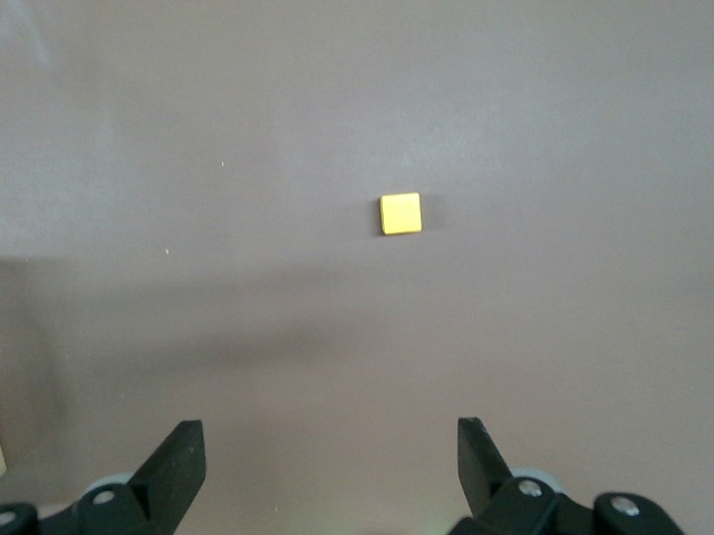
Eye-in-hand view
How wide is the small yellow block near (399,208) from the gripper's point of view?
5.4 cm or so.
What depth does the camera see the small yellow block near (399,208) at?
Roughly 61.1 cm from the viewpoint.
